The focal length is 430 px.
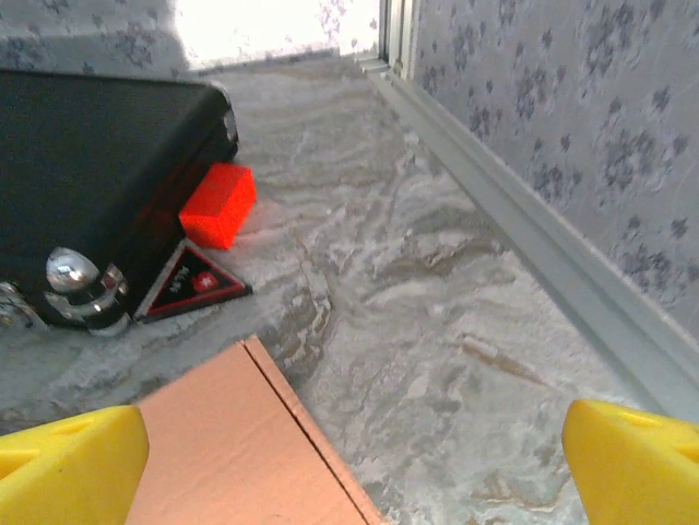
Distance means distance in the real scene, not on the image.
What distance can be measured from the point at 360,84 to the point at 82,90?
27.0 cm

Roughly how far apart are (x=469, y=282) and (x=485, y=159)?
205 mm

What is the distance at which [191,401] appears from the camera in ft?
0.591

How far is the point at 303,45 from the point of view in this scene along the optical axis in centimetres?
54.2

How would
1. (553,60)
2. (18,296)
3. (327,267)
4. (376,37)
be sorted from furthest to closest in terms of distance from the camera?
(376,37)
(553,60)
(327,267)
(18,296)

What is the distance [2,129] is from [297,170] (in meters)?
0.207

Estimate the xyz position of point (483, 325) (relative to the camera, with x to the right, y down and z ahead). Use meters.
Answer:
(0.079, 0.037, 0.255)

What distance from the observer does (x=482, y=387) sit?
8.97 inches

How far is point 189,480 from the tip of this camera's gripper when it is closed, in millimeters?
101

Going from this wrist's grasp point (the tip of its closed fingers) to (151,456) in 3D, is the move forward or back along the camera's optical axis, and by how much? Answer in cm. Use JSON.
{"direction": "forward", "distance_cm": 7.2}

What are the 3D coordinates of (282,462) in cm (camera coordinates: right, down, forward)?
(-2.7, 7.7, 16.4)

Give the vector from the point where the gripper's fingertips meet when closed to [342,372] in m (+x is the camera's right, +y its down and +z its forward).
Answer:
(-0.006, 0.025, 0.142)

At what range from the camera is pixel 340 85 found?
47.1 cm

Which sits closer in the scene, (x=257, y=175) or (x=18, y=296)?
(x=18, y=296)

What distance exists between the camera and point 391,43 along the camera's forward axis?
0.556 meters

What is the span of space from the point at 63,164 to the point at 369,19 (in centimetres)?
43.7

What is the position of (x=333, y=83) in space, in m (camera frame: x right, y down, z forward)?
(-0.019, -0.200, 0.475)

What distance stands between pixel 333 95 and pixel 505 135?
0.183 metres

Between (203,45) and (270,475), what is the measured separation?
0.499 metres

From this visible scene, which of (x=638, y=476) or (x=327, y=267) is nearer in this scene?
(x=638, y=476)

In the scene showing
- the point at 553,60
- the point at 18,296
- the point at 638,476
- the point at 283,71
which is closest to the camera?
the point at 638,476

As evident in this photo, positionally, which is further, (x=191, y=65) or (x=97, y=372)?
(x=191, y=65)

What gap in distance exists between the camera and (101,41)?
461mm

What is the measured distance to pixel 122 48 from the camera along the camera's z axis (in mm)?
472

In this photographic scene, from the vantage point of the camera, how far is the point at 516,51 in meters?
0.388

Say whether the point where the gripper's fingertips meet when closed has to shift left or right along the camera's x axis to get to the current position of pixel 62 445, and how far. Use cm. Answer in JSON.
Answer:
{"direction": "left", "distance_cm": 5.1}

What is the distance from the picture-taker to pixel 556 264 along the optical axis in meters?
0.304
